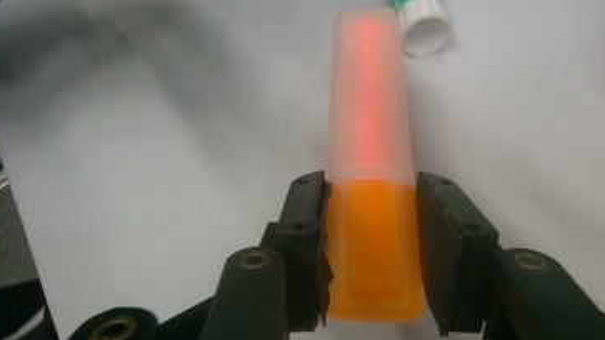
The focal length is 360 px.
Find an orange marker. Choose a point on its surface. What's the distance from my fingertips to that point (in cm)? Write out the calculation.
Where the fingertips would meet: pixel (363, 205), depth: about 11.2 cm
Orange marker: pixel (370, 220), depth: about 8.1 cm
Forward = object depth - fingertip depth = 8.1 - 11.2 = -3.1 cm
Right of the fingertips: about -0.1 cm
Down from the fingertips: about 0.2 cm
Total distance = sqrt(forward^2 + right^2 + down^2) = sqrt((-3.1)^2 + (-0.1)^2 + 0.2^2) = 3.1 cm
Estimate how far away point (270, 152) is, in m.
0.175
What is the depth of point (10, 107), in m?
0.214
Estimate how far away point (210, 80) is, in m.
0.200
